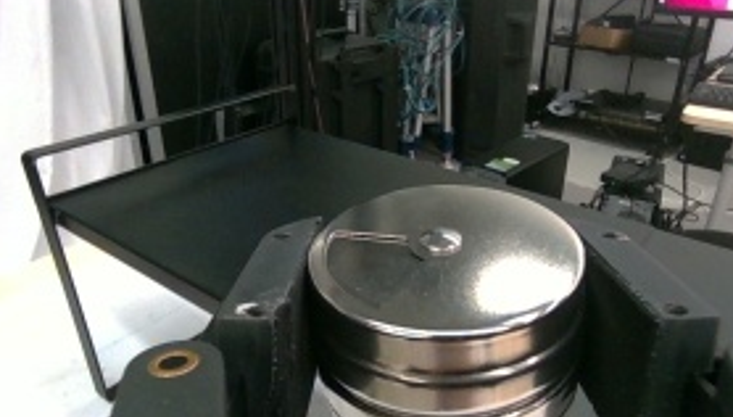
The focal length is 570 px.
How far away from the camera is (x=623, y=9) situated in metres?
2.966

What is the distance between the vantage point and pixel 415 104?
2.399 meters

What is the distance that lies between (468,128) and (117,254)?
91.64 inches

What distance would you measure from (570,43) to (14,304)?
294.7 centimetres

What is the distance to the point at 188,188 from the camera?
373mm

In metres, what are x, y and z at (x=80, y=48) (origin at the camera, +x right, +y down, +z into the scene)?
(-0.828, -0.461, 1.698)

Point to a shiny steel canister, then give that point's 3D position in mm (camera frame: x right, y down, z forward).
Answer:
[444,352], at (9, 17, 67)

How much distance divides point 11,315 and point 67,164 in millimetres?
1378

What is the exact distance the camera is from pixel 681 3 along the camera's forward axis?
141.5 centimetres

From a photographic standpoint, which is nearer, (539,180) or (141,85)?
(539,180)

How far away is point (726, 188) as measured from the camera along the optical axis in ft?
4.828

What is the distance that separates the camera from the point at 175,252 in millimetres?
300

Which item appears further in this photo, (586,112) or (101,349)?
(586,112)

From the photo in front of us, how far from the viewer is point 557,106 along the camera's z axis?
3064 millimetres

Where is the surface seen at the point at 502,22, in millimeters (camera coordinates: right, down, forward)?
(548, -748, 2314)

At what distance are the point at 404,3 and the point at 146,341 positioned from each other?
219.8 centimetres

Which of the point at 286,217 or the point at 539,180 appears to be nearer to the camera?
the point at 286,217

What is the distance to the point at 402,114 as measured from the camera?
2.360 metres
